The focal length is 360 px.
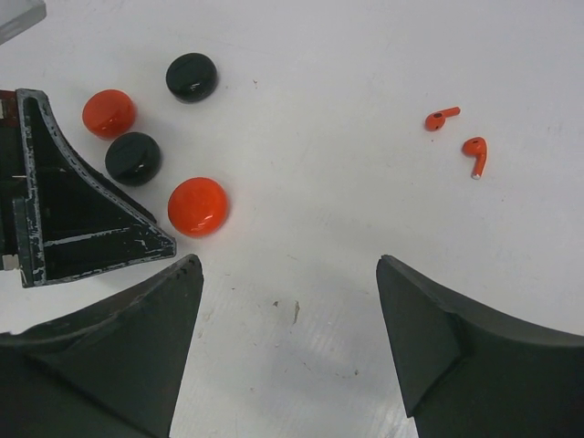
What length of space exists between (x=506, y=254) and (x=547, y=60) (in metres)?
0.176

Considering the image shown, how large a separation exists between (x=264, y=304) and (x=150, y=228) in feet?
0.317

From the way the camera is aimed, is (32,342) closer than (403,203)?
Yes

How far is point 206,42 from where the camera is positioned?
36.5 cm

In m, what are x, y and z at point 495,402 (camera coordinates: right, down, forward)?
(0.038, 0.034, 0.066)

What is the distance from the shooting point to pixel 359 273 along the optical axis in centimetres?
25.9

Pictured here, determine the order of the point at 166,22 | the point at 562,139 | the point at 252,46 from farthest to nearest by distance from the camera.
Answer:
the point at 166,22 → the point at 252,46 → the point at 562,139

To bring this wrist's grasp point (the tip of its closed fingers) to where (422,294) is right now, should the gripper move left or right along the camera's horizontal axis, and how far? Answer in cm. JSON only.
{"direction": "right", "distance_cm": 3.8}

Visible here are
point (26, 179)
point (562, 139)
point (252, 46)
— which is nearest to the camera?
point (26, 179)

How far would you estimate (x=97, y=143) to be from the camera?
1.120 ft

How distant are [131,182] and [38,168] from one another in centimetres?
12.5

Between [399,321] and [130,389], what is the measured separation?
0.085 m

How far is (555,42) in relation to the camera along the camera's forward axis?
298 millimetres

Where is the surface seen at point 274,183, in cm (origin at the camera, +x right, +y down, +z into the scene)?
(-1.6, -3.1, 29.5)

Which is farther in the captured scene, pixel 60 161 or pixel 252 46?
pixel 252 46

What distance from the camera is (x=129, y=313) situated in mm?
86

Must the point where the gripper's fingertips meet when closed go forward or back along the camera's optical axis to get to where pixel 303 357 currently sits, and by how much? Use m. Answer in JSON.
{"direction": "forward", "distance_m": 0.095}

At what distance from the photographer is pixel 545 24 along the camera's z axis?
0.306m

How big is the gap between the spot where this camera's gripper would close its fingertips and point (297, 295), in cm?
11.7

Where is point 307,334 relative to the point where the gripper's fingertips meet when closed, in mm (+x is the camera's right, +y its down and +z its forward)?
(11, 62, 100)

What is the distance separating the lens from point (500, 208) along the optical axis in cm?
25.8

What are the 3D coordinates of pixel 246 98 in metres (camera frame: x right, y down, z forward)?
(-0.044, -0.115, 0.331)

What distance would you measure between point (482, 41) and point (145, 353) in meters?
0.357

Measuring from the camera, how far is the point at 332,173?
0.290 metres

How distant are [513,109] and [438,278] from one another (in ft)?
0.507

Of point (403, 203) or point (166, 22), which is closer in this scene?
point (403, 203)

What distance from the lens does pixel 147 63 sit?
1.209 feet
